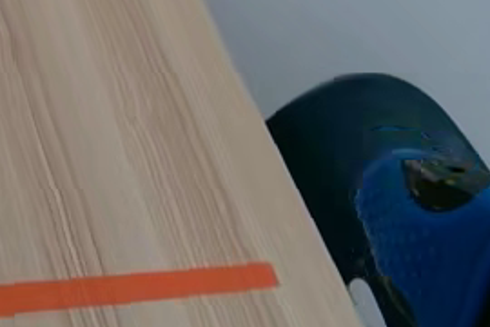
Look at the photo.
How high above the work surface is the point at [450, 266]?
31.0 cm
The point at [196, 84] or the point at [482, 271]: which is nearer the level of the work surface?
the point at [196, 84]
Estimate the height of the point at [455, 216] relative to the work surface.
31.5 cm
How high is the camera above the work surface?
36.7 cm
